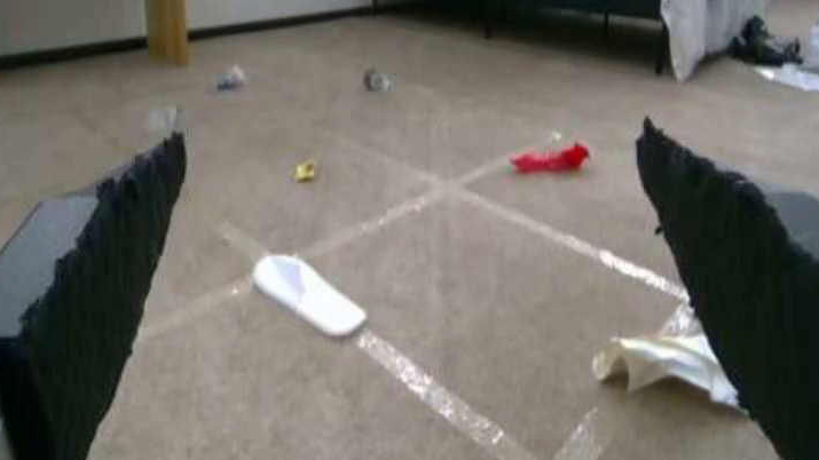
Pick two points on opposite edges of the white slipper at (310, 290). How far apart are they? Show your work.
True size ≈ 8.3 cm
Opposite edges: (296, 313), (320, 277)
Size in the image = √((320 − 296)² + (313 − 277)²) = 43 px
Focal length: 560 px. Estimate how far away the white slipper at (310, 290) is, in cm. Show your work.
Distance = focal length × true size ÷ size in the image = 560 × 8.3 ÷ 43 = 108.1 cm
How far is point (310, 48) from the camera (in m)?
2.97
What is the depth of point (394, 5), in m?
4.08
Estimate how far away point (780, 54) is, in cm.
278.2
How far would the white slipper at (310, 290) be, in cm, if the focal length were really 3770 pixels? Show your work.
Distance = focal length × true size ÷ size in the image = 3770 × 8.3 ÷ 43 = 727.7 cm
